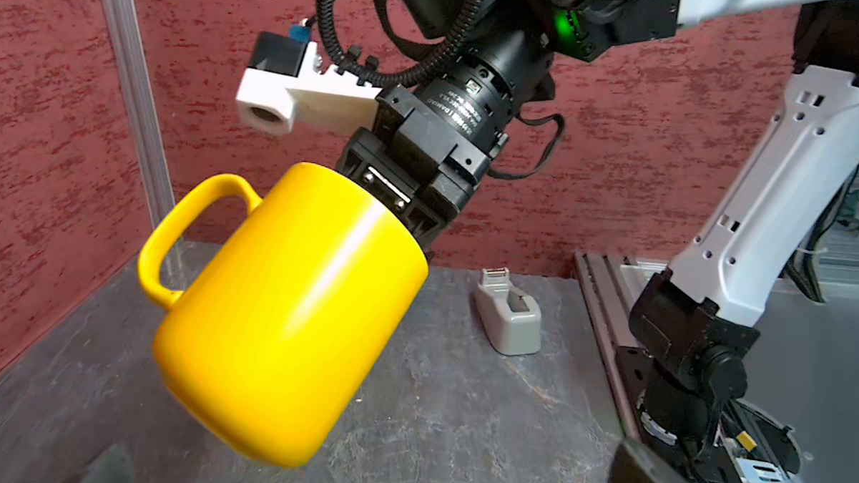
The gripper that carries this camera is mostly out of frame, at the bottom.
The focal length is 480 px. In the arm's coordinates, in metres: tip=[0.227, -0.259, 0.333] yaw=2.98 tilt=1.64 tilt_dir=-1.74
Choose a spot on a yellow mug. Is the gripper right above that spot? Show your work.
Yellow mug: pixel (271, 335)
Going straight down, the gripper lands: below the image
Error right in the image ≈ -0.036 m
Error up in the image ≈ 0.070 m
Image right, in the arm's axes = (cos(yaw), sin(yaw)) = (cos(2.98), sin(2.98)) = (-0.987, 0.161)
Image up, in the arm's axes = (-sin(yaw), cos(yaw)) = (-0.161, -0.987)
Move = error right × image right + error up × image up = -0.036 × (-0.987, 0.161) + 0.070 × (-0.161, -0.987) = (0.024, -0.075) m
New position = tip + move = (0.227, -0.259) + (0.024, -0.075) = (0.251, -0.334) m
Distance to move = √(0.024² + (-0.075)²) = 0.079 m
Lined up (within 0.02 m)? 0.079 ≥ 0.02, so no
